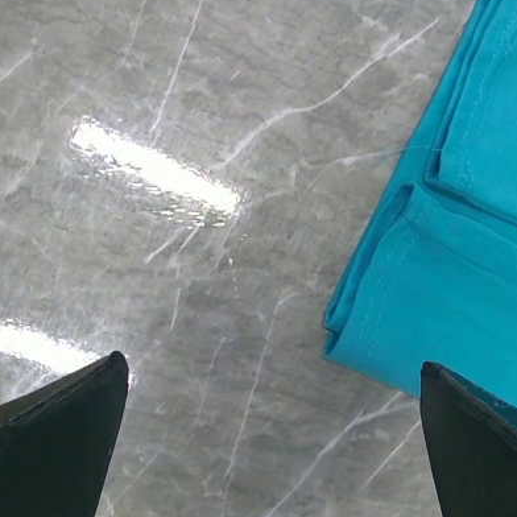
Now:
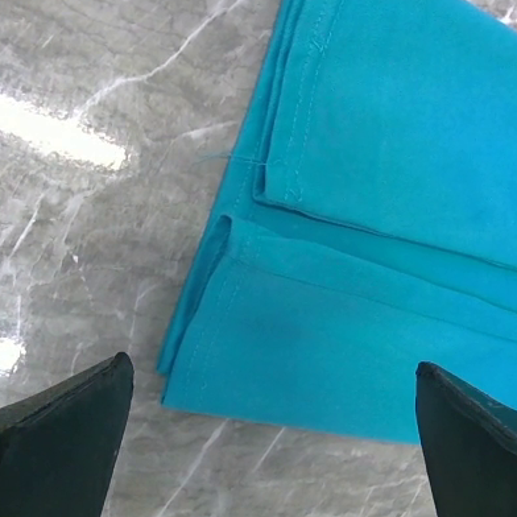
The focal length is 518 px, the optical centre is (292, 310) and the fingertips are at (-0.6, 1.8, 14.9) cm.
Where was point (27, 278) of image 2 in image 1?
[188, 274]
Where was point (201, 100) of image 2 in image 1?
[355, 132]
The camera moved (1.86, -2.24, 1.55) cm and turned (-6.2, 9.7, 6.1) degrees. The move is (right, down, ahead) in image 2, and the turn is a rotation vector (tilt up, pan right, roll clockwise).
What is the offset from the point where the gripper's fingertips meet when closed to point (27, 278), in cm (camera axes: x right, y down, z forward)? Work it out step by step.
Same point in image 1: (188, 274)
Lens distortion: small
Corrected for the turn = (188, 274) rotated by (6.2, -9.7, -6.1) degrees = (84, 231)
Parallax in x = 84 - 27 = 57 px
Pixels from centre = 84 - 292 = -208 px
Depth = (focal length * move right - pixels from centre * move ahead) / parallax = (518 * 1.86 - (-208) * 1.55) / 57 = (963.48 - (-322.4)) / 57 = 1285.88 / 57 = 22.6 cm
Right of the camera = (x - centre x) * depth / focal length = (27 - 292) * 22.6 / 518 = -11.6 cm
Down from the camera = (y - centre y) * depth / focal length = (278 - 310) * 22.6 / 518 = -1.4 cm
Offset = (right, down, depth) - fingertips = (-11.6, -1.4, 22.6) - (-0.6, 1.8, 14.9) = (-11.0, -3.2, 7.7) cm
Between the fingers? no
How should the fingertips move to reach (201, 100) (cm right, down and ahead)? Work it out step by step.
Same point in image 1: (355, 132)
Lens distortion: small
Corrected for the turn = (355, 132) rotated by (6.2, -9.7, -6.1) degrees = (245, 66)
Parallax in x = 245 - 201 = 44 px
Pixels from centre = 245 - 292 = -47 px
Depth = (focal length * move right - pixels from centre * move ahead) / parallax = (518 * 1.86 - (-47) * 1.55) / 44 = (963.48 - (-72.85)) / 44 = 1036.33 / 44 = 23.6 cm
Right of the camera = (x - centre x) * depth / focal length = (201 - 292) * 23.6 / 518 = -4.1 cm
Down from the camera = (y - centre y) * depth / focal length = (100 - 310) * 23.6 / 518 = -9.6 cm
Offset = (right, down, depth) - fingertips = (-4.1, -9.6, 23.6) - (-0.6, 1.8, 14.9) = (-3.5, -11.4, 8.7) cm
Between the fingers? no
